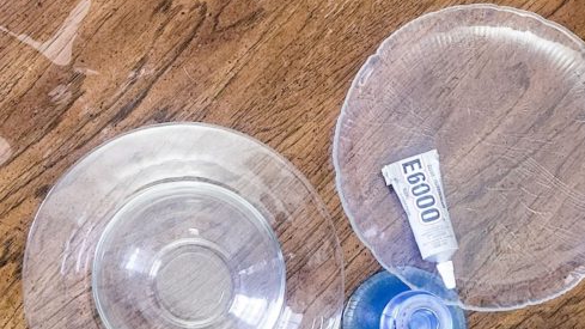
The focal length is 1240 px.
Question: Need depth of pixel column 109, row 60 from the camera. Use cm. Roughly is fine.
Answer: 125

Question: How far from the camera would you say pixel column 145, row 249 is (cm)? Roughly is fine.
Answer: 124

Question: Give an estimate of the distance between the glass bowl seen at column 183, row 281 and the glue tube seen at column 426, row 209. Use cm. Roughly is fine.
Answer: 25

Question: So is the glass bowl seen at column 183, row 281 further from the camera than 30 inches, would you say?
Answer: Yes.

